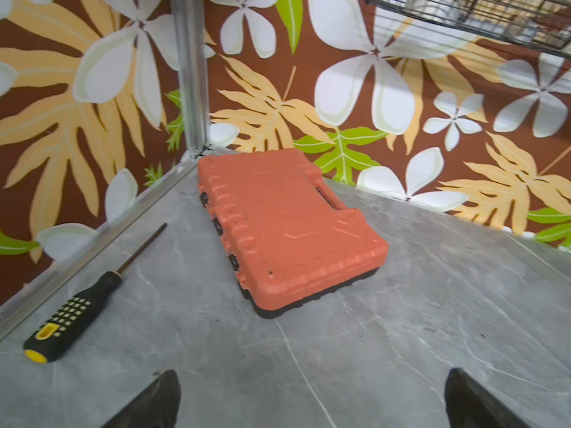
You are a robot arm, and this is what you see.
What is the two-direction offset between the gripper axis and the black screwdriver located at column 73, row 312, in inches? left: 9 inches, then down: 3 inches
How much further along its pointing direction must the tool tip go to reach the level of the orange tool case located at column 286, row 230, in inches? 9 inches
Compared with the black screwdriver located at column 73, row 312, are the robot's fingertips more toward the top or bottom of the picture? bottom
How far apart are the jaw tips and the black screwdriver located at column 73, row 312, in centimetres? 27 centimetres
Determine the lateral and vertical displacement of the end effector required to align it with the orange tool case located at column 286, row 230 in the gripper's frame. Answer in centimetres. left: 3 centimetres, then down: 6 centimetres
